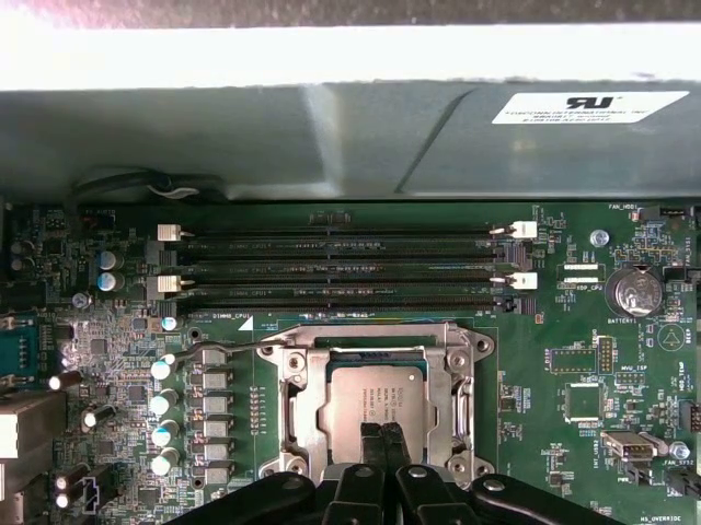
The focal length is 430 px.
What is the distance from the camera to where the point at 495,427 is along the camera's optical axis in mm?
191

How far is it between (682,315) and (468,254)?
0.101 m

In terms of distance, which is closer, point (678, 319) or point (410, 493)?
point (410, 493)

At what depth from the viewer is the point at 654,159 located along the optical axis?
123 millimetres

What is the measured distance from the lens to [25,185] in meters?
0.157

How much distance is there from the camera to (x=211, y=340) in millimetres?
190

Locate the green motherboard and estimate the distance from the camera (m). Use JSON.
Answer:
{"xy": [570, 373], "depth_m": 0.191}

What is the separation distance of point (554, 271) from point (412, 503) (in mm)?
133

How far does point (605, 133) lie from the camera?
9.9 cm

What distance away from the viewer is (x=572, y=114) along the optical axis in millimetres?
85

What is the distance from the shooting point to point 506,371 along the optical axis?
190mm

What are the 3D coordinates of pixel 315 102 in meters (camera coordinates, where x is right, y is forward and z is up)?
(-0.007, 0.087, 0.033)

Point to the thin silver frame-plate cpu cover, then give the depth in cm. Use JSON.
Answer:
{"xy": [298, 420], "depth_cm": 18.2}

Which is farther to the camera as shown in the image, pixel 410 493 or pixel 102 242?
pixel 102 242

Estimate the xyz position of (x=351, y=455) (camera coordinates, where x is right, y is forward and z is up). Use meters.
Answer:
(0.000, 0.181, -0.079)

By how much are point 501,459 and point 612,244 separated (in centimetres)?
10.8

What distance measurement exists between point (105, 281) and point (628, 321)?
0.747 ft

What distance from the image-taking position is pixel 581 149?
11.2 centimetres

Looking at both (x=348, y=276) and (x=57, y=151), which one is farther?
(x=348, y=276)
